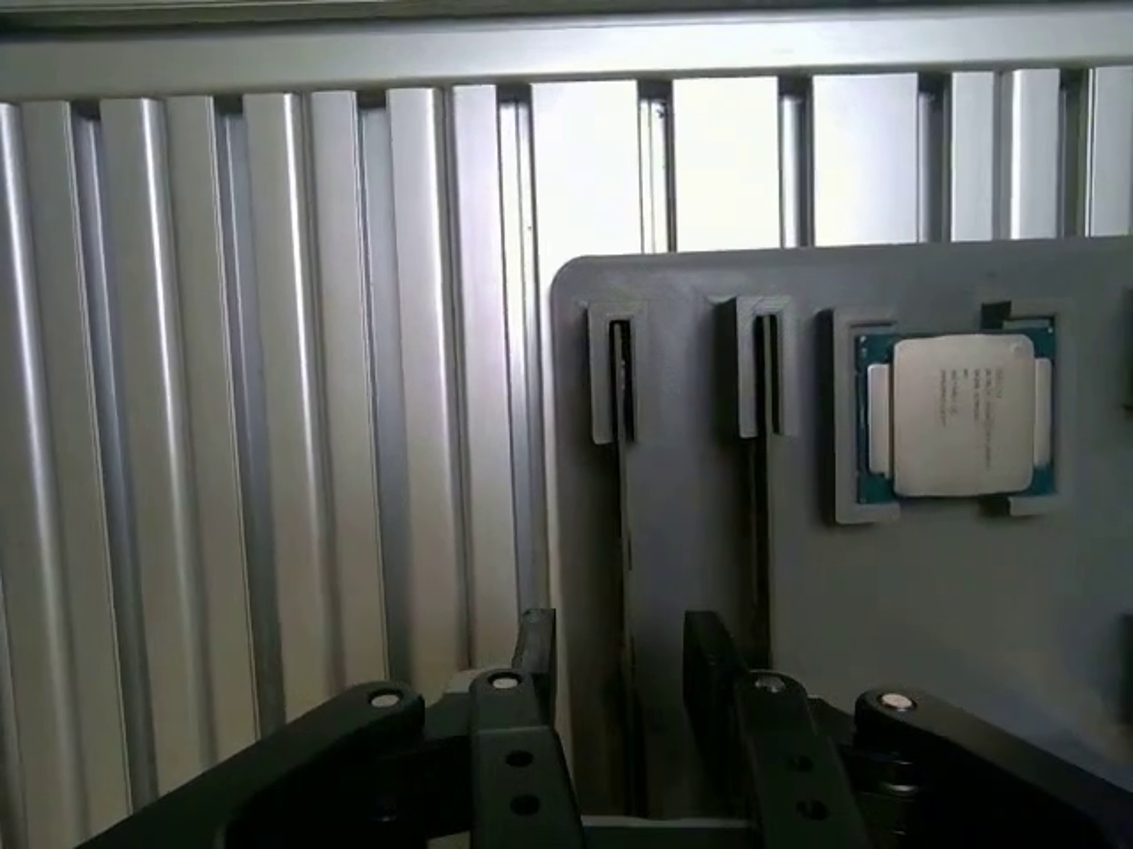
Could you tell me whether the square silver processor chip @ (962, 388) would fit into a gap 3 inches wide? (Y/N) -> Y
